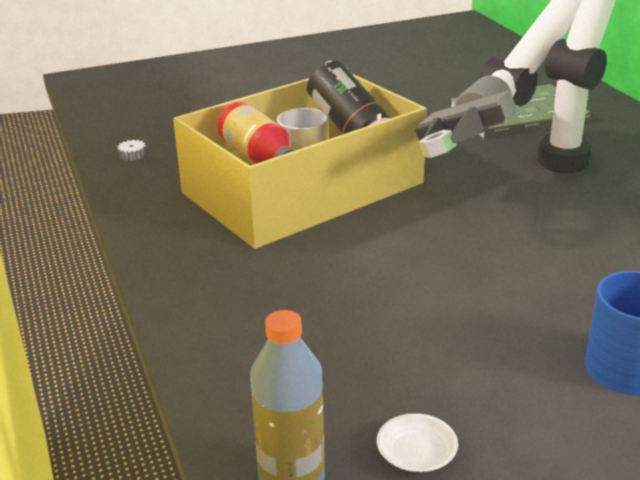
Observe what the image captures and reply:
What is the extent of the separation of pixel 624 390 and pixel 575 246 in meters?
0.29

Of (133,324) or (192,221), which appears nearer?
(133,324)

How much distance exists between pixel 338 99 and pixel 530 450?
602 mm

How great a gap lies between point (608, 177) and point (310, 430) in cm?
75.8

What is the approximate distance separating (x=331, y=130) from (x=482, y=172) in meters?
0.26

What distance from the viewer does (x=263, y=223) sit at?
1194 millimetres

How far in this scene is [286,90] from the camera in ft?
4.51

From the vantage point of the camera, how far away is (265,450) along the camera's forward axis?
0.81m

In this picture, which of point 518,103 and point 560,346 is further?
point 518,103

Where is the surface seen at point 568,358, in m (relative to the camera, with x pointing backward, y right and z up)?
(-0.995, 0.274, -0.131)

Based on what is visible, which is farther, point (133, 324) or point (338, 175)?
point (338, 175)

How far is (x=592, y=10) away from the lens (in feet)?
4.18

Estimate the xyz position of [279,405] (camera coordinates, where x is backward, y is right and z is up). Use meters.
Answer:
(-0.770, -0.035, -0.141)

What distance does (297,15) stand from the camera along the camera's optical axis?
12.784 feet

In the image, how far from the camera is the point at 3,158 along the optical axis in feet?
11.56

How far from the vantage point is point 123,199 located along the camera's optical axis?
1.33 meters

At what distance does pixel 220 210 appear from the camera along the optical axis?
125.2 centimetres
